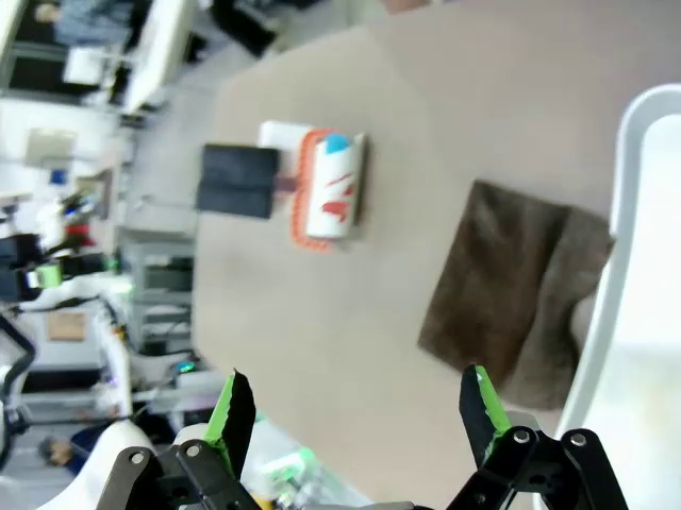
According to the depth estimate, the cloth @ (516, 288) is 28.6 cm from the camera.
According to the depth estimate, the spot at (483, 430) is 10.2 cm from the camera.
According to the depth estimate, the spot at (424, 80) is 37.3 cm from the camera.
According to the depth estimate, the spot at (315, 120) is 50.6 cm from the camera.
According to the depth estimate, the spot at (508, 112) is 30.5 cm from the camera.
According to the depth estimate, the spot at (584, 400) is 23.6 cm from the camera.
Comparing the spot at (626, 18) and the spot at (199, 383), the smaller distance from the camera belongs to the spot at (626, 18).
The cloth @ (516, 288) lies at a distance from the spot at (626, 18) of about 25.5 cm.
